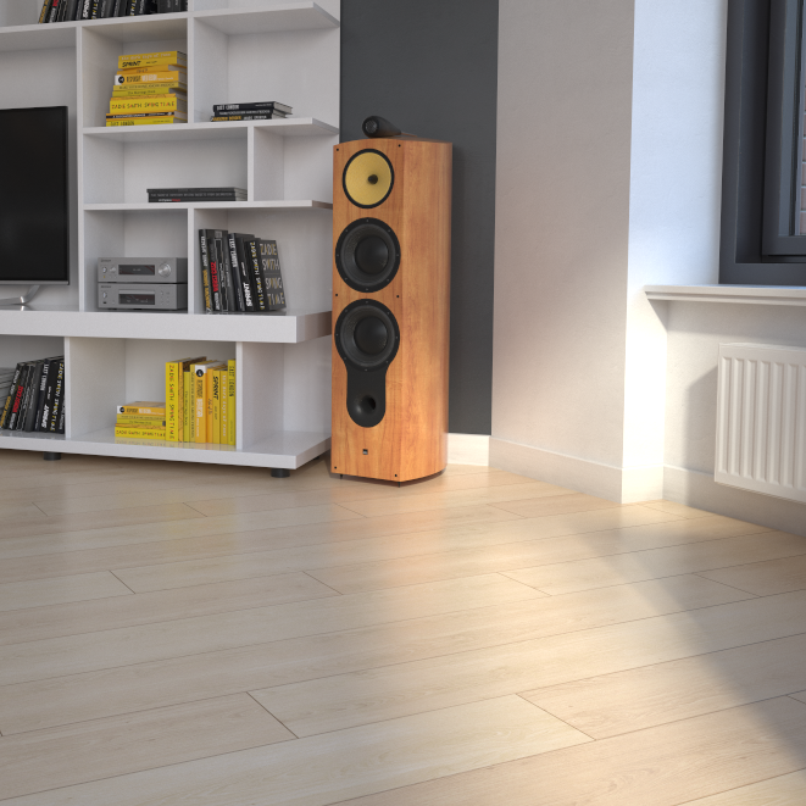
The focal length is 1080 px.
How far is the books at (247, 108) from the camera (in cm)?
350.8
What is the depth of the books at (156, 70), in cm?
366.8
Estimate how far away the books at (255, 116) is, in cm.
349.5
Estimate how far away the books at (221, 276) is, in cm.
357.1
